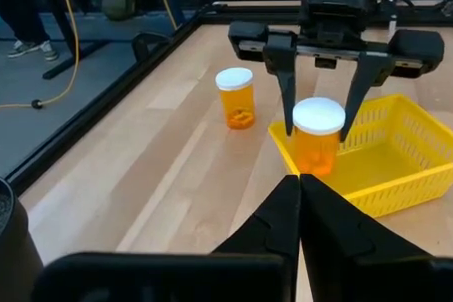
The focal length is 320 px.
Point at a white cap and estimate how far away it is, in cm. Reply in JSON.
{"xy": [317, 113], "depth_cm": 27.6}
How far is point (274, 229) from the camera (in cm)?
6.9
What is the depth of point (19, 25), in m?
2.81
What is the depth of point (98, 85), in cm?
254.9
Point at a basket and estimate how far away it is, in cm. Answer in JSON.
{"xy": [404, 158], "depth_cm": 33.7}
